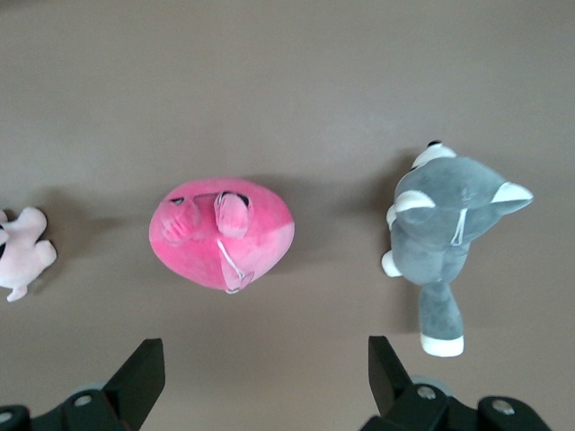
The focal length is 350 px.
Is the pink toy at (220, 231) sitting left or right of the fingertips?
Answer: left
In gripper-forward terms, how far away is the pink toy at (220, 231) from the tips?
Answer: 0.207 meters
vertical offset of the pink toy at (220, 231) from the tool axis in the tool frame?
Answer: up: 0.021 meters
